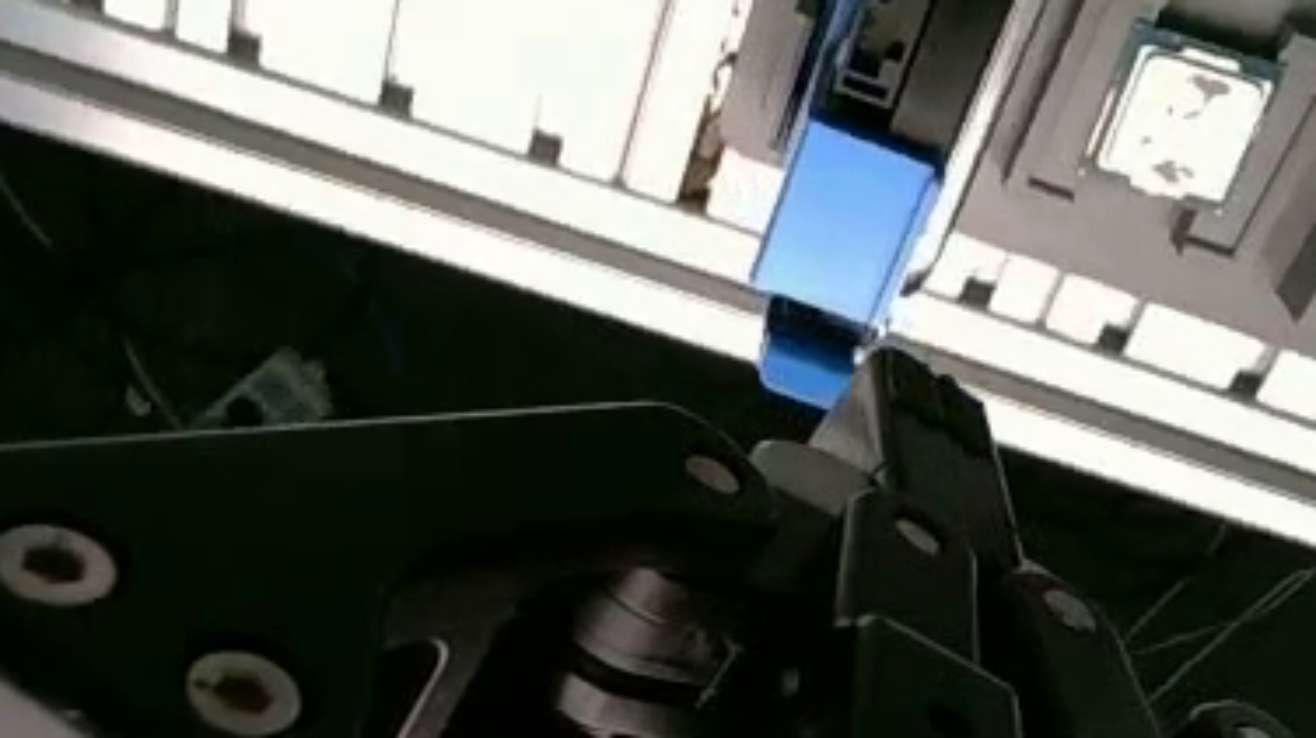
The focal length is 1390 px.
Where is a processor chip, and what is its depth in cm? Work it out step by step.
Location: (1181, 124)
Opposite edges: (1145, 193), (1217, 49)
Size in pixels = sqrt((1217 - 1145)^2 + (193 - 49)^2) = 161 px
Physical size: about 3.6 cm
Depth = focal length * physical size / size in pixels = 1390 * 3.6 / 161 = 31.1 cm
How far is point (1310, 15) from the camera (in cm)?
32.0
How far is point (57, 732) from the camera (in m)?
0.068
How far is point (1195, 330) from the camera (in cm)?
37.4
